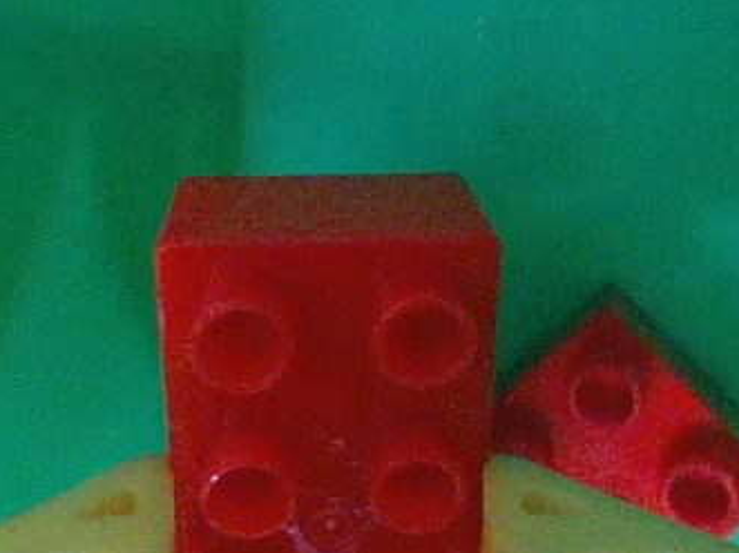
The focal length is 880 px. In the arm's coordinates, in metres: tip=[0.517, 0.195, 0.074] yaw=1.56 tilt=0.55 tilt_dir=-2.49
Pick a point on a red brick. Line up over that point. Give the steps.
Red brick: at (329, 355)
Spot straight below the gripper: (333, 509)
Gap right in the picture ≈ 0.005 m
Gap up in the picture ≈ 0.019 m
Picture right, in the arm's axes = (cos(yaw), sin(yaw)) = (cos(1.56), sin(1.56)) = (0.011, 1.000)
Picture up, in the arm's axes = (-sin(yaw), cos(yaw)) = (-1.000, 0.011)
Move = gap right × picture right + gap up × picture up = 0.005 × (0.011, 1.000) + 0.019 × (-1.000, 0.011) = (-0.019, 0.005) m
Target = tip + move = (0.517, 0.195) + (-0.019, 0.005) = (0.498, 0.200) m
Length of the move = √((-0.019)² + 0.005²) = 0.01965 m
Lined up to begin with (within 0.02 m)? 0.01965 < 0.02, so yes
